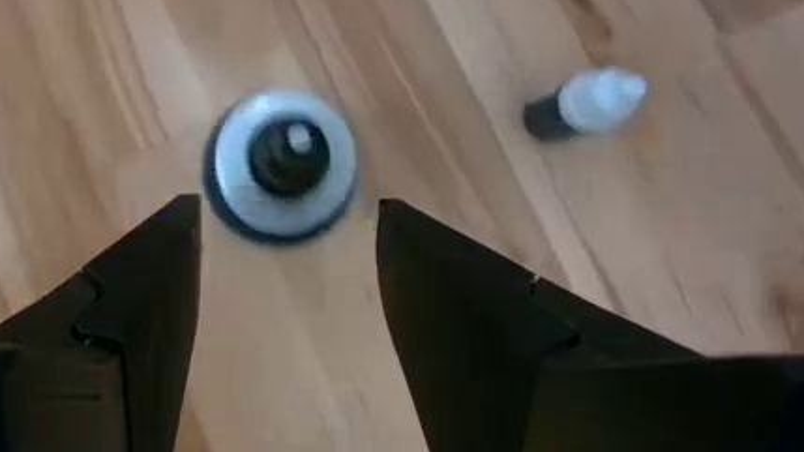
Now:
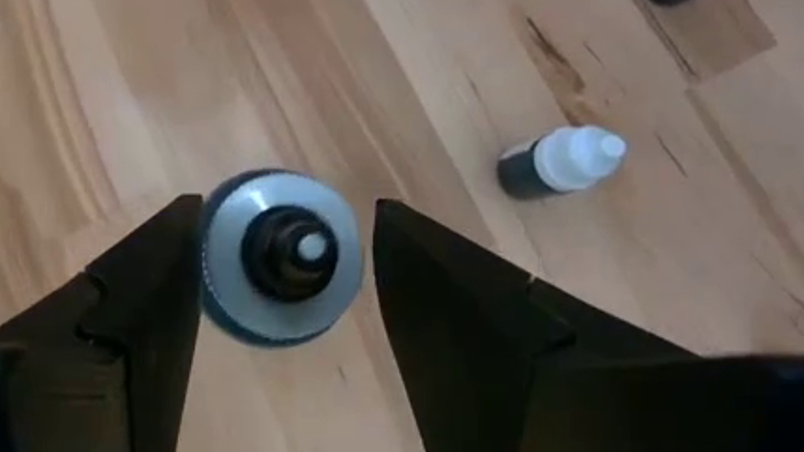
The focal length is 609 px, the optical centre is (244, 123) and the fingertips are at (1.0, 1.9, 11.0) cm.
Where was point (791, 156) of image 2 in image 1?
out of view
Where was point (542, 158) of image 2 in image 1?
[566, 101]
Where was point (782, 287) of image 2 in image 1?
[801, 234]
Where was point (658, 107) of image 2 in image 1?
[687, 58]
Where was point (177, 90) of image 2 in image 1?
[221, 31]
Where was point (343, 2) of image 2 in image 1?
out of view
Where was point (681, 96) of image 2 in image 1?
[711, 48]
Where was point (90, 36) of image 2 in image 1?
out of view
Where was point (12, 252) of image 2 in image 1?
[70, 176]
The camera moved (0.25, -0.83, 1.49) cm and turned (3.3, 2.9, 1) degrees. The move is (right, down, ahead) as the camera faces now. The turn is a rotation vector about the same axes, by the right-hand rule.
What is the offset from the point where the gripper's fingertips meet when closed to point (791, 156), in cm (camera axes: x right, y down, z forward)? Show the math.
In image 1: out of view, so can't triangulate
Depth ≈ 21.1 cm
Right of the camera ≈ 19.2 cm
Down from the camera ≈ 1.2 cm
Offset = (right, down, depth) − fingertips = (19.2, 1.2, 21.1) − (1.0, 1.9, 11.0) = (18.2, -0.7, 10.1) cm
Between the fingers? no
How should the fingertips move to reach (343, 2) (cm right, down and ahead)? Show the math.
In image 1: out of view, so can't triangulate
Depth ≈ 21.6 cm
Right of the camera = (x − centre x) × depth ÷ focal length = (343 − 244) × 21.6 ÷ 609 = 3.5 cm
Down from the camera = (y − centre y) × depth ÷ focal length = (2 − 123) × 21.6 ÷ 609 = -4.3 cm
Offset = (right, down, depth) − fingertips = (3.5, -4.3, 21.6) − (1.0, 1.9, 11.0) = (2.5, -6.2, 10.6) cm
Between the fingers? no
